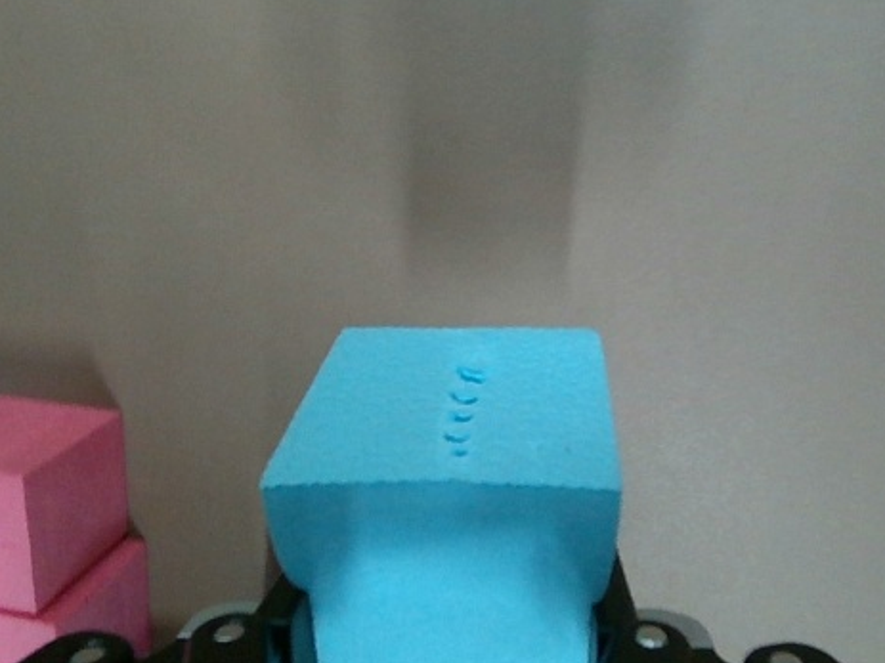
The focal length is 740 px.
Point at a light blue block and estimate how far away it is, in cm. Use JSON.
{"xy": [444, 472], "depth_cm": 11.8}
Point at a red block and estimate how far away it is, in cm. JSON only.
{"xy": [10, 491], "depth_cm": 26.8}
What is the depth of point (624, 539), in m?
0.306
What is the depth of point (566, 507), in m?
0.117
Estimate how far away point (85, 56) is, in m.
0.282
